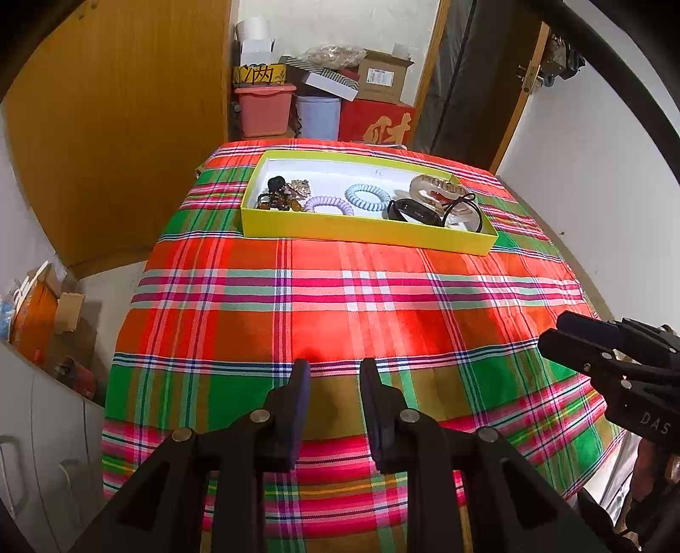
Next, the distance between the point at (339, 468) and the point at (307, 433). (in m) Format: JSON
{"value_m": 0.031}
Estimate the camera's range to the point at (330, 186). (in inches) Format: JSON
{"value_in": 12.5}
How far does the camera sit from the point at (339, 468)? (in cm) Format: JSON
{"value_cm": 13.5}
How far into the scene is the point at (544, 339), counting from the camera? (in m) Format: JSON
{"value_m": 0.123}
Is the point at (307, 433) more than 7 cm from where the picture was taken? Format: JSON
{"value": true}
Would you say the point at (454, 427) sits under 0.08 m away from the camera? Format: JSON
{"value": false}
